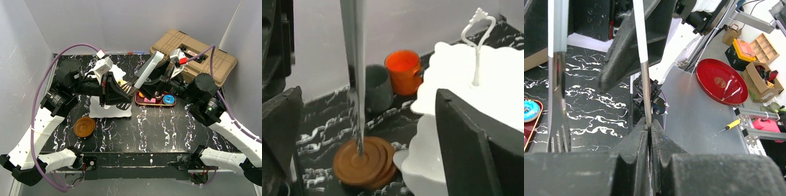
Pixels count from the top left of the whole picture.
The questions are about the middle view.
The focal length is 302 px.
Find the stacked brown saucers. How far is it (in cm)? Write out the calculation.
Pixel: (365, 163)
Endpoints: (333, 163), (393, 163)
Size in pixels = 393 - 333 = 60 px
Real size ≈ 12.1 cm
Depth = focal length · real size / size in pixels = 302 · 12.1 / 60 = 60.9 cm
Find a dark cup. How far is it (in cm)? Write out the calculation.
Pixel: (378, 86)
Endpoints: (379, 64), (379, 113)
Size in pixels = 113 - 64 = 49 px
Real size ≈ 12.0 cm
Depth = focal length · real size / size in pixels = 302 · 12.0 / 49 = 74.0 cm
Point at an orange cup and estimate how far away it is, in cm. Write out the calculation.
Pixel: (404, 70)
Endpoints: (399, 51), (412, 95)
Size in pixels = √((412 - 399)² + (95 - 51)²) = 46 px
Real size ≈ 11.9 cm
Depth = focal length · real size / size in pixels = 302 · 11.9 / 46 = 78.1 cm
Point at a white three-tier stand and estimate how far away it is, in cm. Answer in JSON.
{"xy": [476, 91], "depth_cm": 39.8}
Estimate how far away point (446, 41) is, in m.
0.969
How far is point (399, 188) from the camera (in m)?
0.583
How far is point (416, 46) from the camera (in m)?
0.936
